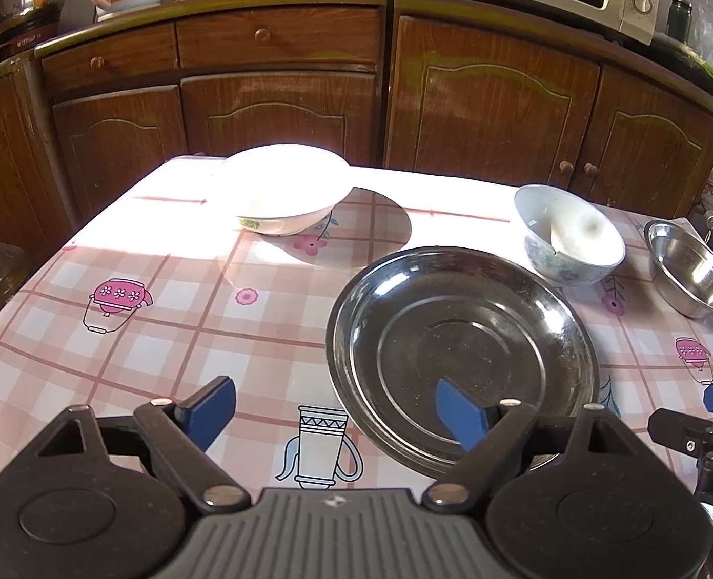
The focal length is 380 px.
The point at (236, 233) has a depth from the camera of 15.0 in.
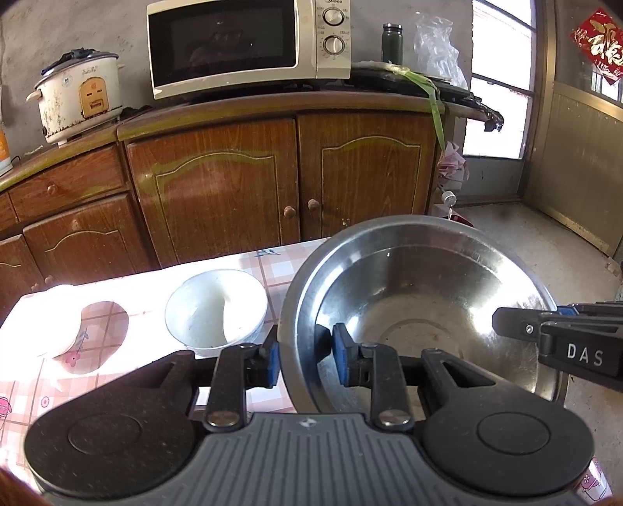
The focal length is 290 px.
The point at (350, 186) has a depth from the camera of 26.7 in.
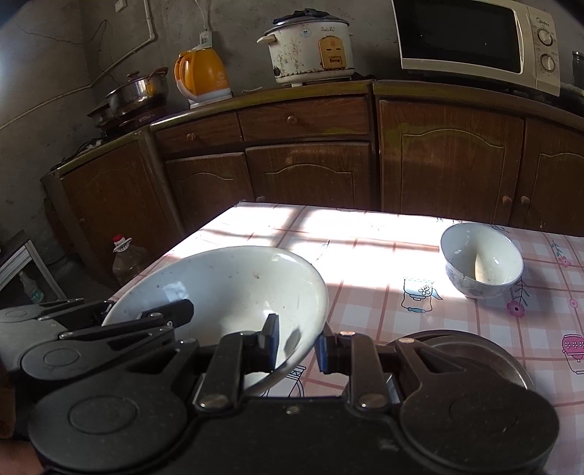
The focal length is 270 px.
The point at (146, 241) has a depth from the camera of 39.6 in.
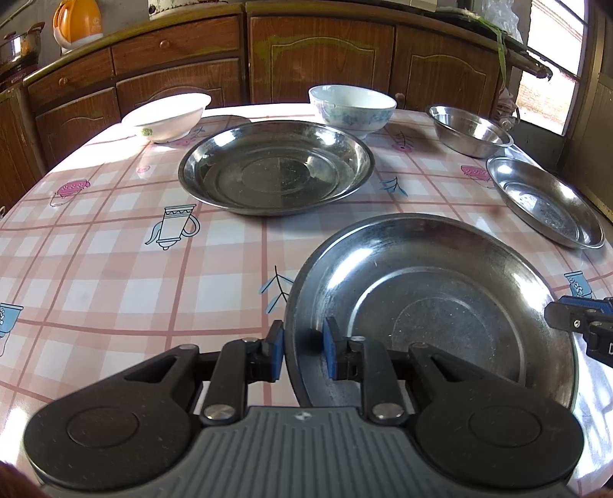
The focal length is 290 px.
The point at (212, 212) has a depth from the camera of 10.4 in.
